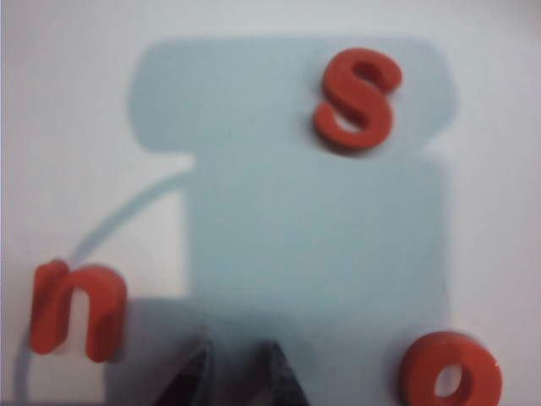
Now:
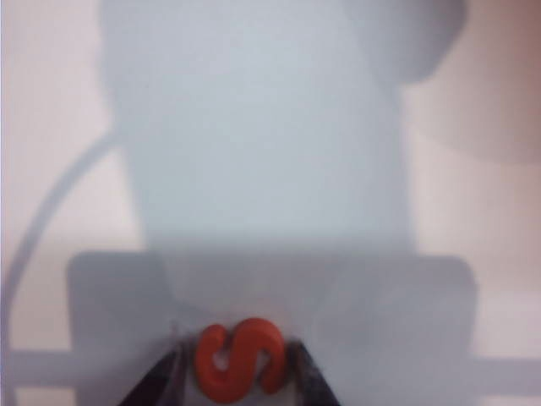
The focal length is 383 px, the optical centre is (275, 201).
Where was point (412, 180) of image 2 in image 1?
out of view
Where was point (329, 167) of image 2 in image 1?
out of view
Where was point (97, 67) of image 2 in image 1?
out of view
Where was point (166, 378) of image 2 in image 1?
on the gripper
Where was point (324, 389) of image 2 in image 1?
on the gripper
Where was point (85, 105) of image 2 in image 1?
out of view
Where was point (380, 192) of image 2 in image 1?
out of view
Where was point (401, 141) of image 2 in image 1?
out of view
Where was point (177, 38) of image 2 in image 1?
out of view
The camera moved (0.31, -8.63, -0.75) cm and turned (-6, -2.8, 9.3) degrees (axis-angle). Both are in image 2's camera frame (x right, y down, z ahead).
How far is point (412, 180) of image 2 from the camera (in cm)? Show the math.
Same point in image 1: out of view, so can't triangulate
Estimated depth: about 8.8 cm
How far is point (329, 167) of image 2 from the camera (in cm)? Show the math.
Same point in image 1: out of view, so can't triangulate
Estimated depth: about 8.9 cm
